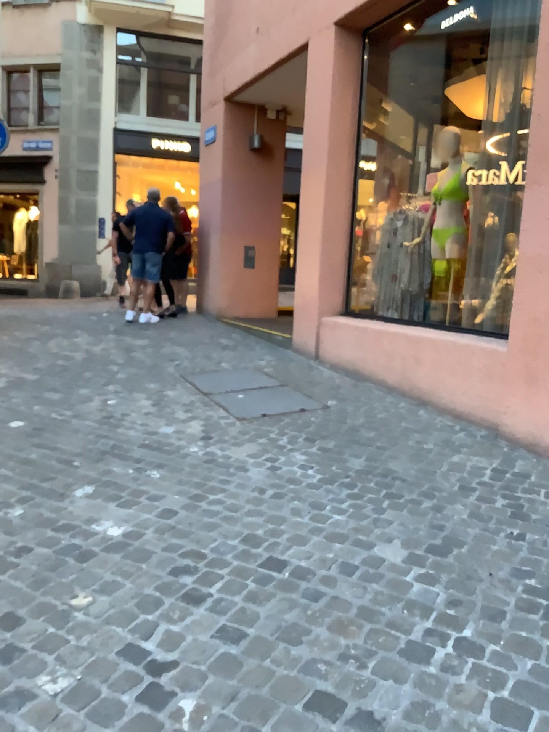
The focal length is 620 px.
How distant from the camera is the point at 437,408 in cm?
432

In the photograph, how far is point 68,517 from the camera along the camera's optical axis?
266cm

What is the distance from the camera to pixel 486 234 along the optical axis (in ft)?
15.4

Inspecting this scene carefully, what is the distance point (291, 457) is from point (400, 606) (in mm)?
1452

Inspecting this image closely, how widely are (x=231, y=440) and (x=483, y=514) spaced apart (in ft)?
5.08

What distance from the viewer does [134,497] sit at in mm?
2854

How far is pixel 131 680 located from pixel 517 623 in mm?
1175

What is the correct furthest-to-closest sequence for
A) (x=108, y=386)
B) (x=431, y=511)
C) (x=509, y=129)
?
(x=108, y=386), (x=509, y=129), (x=431, y=511)

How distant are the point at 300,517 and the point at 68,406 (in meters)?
2.34

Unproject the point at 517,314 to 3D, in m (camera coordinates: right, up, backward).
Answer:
(1.43, 0.25, -3.60)

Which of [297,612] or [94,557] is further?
[94,557]

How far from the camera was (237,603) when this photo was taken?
2.02 metres

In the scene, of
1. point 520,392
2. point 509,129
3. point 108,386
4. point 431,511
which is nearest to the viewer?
point 431,511

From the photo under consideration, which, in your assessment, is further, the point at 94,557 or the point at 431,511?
the point at 431,511

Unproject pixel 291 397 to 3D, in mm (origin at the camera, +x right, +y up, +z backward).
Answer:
(136, -295, -4598)

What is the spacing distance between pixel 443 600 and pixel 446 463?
52.6 inches

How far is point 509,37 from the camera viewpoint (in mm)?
4254

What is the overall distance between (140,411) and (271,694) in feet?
9.22

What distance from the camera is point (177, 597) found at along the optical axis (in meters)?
2.06

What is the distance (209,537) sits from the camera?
2.47 m

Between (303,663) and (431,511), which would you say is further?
(431,511)

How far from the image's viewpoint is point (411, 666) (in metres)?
1.73

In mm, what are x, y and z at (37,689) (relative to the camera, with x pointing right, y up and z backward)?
(-643, -901, -1675)
